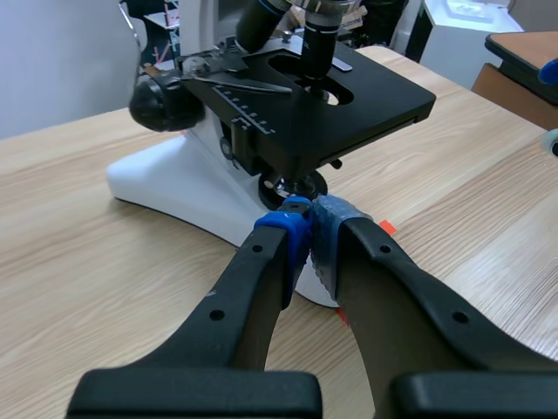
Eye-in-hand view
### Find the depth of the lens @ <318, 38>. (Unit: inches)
roughly 8.4 in

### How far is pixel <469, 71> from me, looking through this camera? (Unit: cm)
roughly 150.5 cm

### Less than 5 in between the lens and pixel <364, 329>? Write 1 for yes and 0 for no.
1

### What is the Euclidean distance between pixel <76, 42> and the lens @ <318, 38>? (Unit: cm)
roughly 136.5 cm

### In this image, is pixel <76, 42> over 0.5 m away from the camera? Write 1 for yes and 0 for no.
1

